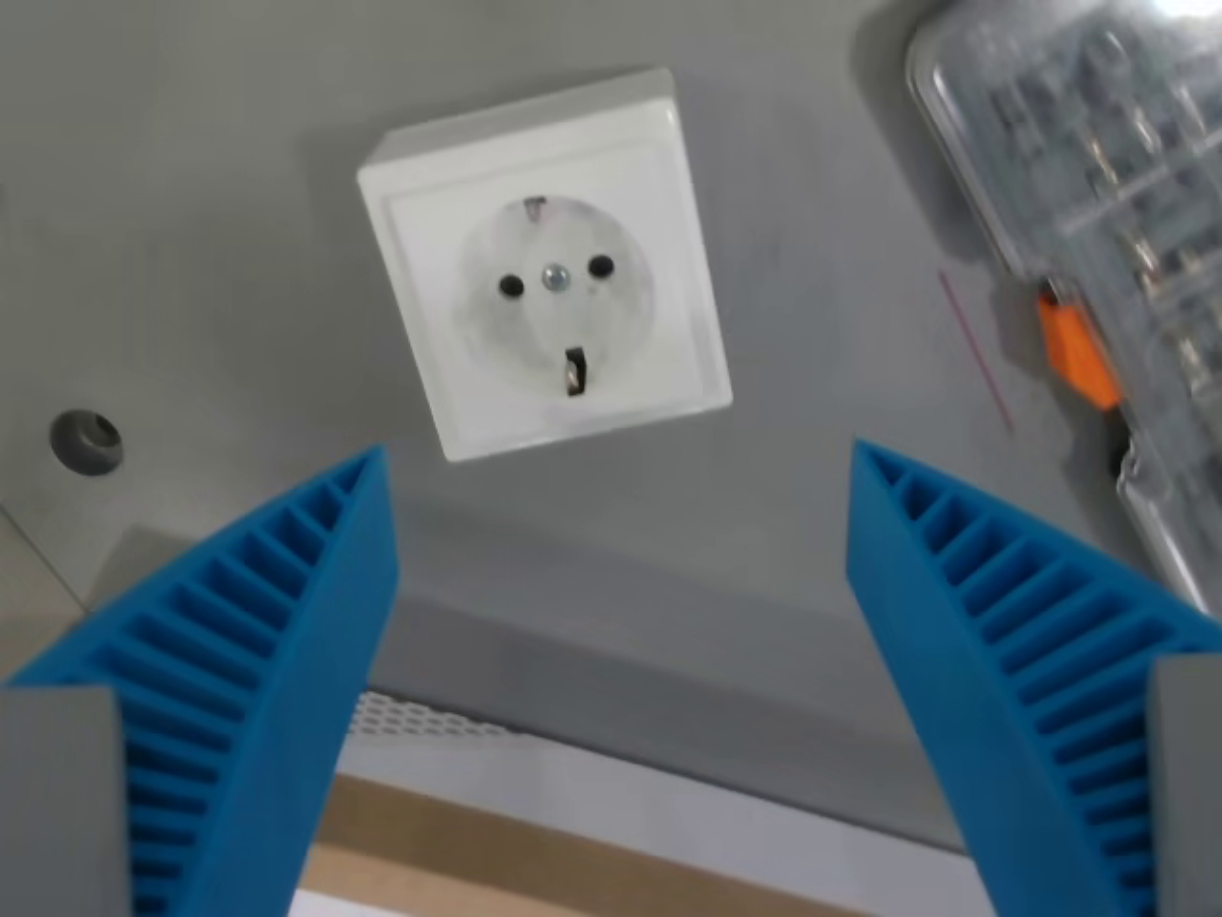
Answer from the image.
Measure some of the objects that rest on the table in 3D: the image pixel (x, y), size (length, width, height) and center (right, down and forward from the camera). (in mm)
1. white power socket: [545, 256], [63, 60, 50], [-11, -43, 246] mm

